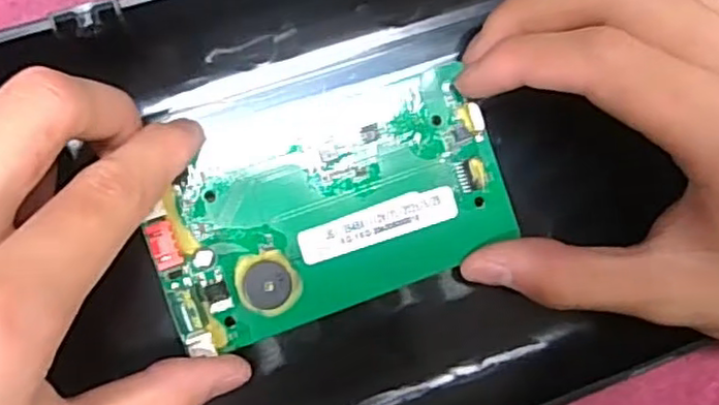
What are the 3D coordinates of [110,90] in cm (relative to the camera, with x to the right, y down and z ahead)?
(-6.3, -2.8, 17.4)

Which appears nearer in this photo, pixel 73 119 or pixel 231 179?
pixel 73 119

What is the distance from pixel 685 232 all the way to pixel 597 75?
49 mm

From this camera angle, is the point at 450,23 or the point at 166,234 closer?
the point at 166,234

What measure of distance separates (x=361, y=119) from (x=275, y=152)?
28 mm

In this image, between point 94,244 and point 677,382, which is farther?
point 677,382

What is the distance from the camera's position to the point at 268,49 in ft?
0.694

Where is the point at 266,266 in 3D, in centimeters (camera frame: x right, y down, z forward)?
(-2.7, 1.8, 20.1)

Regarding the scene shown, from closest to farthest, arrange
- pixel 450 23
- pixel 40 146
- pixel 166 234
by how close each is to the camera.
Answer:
1. pixel 40 146
2. pixel 166 234
3. pixel 450 23

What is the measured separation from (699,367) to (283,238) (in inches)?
5.89

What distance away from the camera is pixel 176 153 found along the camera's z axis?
0.601 ft

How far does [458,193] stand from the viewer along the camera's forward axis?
214mm

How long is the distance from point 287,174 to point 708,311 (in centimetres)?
12.4

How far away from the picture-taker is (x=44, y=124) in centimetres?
15.1

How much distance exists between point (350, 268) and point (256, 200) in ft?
0.113

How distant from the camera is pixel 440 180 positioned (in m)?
0.214

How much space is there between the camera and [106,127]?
17.4 centimetres

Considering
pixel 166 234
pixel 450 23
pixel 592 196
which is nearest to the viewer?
pixel 166 234

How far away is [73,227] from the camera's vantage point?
0.493 feet

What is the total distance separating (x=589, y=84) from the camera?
18.0cm

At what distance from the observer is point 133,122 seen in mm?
186

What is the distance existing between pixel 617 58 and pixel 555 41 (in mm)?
17

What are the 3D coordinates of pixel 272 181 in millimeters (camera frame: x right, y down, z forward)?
(-26, -6, 206)
